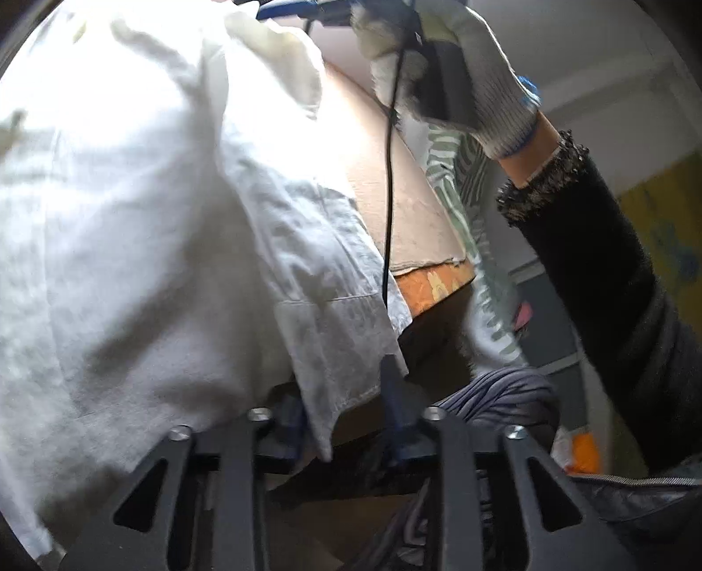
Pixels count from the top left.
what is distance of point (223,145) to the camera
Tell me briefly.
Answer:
0.102 metres or so.
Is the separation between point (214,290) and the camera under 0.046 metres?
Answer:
Nope.
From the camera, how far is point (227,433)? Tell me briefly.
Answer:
Somewhere near 0.068 metres.
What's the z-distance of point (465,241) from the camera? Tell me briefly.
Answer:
Roughly 0.616 metres.
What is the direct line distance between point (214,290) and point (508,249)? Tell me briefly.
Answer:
About 1.308 metres, straight-line.
